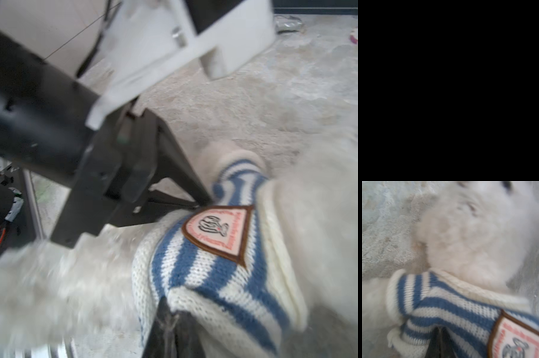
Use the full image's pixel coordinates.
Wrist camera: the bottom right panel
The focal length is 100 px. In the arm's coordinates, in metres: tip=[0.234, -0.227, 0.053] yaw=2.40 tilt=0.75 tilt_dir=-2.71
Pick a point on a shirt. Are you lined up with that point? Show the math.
Shirt: pixel (448, 308)
Where the gripper would land if lowered vertically: (426, 321)
Gap right in the image ≈ 0.000 m
Gap up in the image ≈ 0.022 m
Image right, in the arm's axes = (cos(yaw), sin(yaw)) = (cos(2.40), sin(2.40)) = (-0.737, 0.675)
Image up, in the arm's axes = (-sin(yaw), cos(yaw)) = (-0.675, -0.737)
Move = gap right × image right + gap up × image up = 0.000 × (-0.737, 0.675) + 0.022 × (-0.675, -0.737) = (-0.015, -0.016) m
Goal = tip + move = (0.234, -0.227) + (-0.015, -0.016) = (0.219, -0.243) m
Length of the move = √((-0.015)² + (-0.016)²) = 0.022 m
Lined up (within 0.02 m)? 0.022 ≥ 0.02, so no
